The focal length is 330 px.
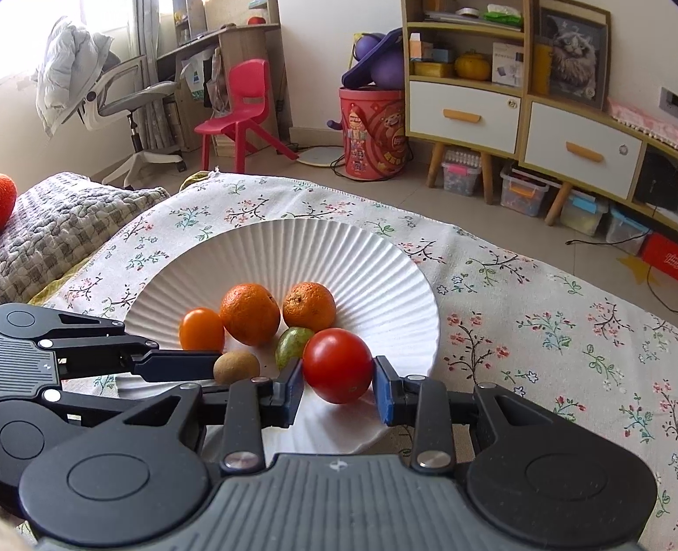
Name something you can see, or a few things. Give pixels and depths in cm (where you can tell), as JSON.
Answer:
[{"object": "red chair", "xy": [244, 110], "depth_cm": 129.8}, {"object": "floral tablecloth", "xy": [537, 333], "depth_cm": 21.8}, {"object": "brown fruit", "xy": [236, 366], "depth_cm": 16.4}, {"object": "grey knitted cover", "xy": [55, 228]}, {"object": "white ribbed plate", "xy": [318, 250], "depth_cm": 25.9}, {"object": "red tomato", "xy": [338, 364], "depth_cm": 13.0}]

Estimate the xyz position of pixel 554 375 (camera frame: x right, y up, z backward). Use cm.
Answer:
(15.4, -7.0, -18.8)

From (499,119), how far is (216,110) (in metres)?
1.285

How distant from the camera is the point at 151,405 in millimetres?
70

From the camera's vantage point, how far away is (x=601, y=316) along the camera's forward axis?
22.4 cm

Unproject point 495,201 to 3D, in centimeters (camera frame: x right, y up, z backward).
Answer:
(54.5, 26.1, -102.8)

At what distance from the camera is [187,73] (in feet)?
4.853

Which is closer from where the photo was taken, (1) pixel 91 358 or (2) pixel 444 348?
(1) pixel 91 358

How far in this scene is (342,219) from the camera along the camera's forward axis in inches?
13.44

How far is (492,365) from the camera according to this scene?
201 millimetres

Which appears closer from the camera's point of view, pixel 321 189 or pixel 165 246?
pixel 165 246

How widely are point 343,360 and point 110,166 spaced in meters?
2.211

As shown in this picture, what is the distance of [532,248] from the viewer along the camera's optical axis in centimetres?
84.6

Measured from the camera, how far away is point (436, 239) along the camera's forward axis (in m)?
0.307

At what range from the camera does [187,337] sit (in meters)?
0.184

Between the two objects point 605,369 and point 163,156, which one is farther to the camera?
point 163,156

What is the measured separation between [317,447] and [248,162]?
4.989ft

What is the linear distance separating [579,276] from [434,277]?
0.768 meters
